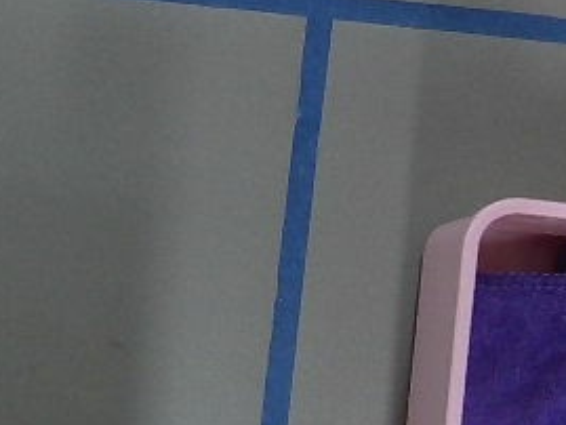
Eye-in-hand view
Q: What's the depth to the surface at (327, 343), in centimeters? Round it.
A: approximately 38 centimeters
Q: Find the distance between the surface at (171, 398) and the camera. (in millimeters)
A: approximately 377 millimeters
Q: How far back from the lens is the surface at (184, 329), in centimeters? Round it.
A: approximately 38 centimeters
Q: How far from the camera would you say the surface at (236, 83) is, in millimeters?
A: approximately 375 millimeters
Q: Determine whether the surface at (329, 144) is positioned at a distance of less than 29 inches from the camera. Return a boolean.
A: true
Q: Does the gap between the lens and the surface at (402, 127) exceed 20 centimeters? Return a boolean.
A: true
